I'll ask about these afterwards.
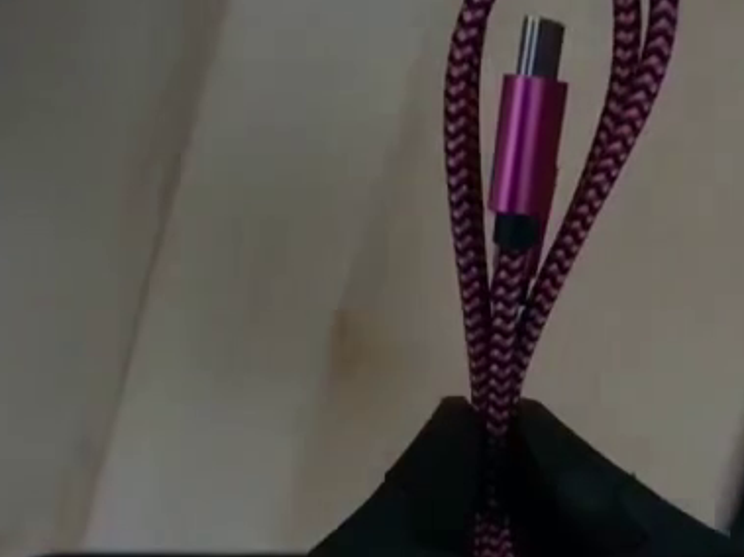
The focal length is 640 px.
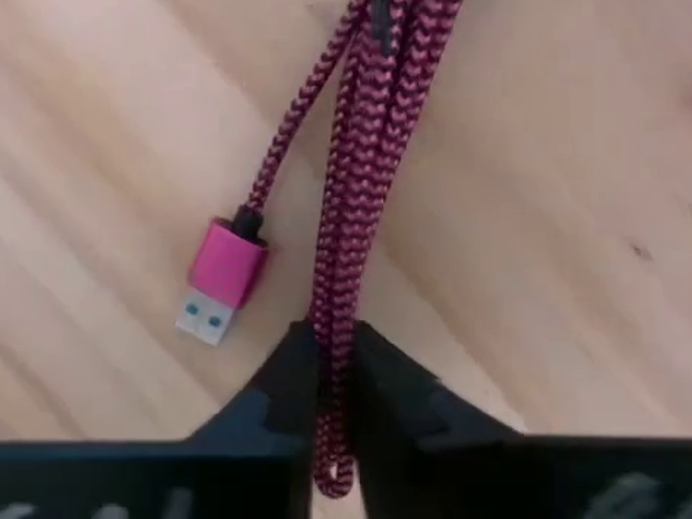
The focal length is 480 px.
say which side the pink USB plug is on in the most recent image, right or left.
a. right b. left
b.

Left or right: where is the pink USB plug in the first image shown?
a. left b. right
b.

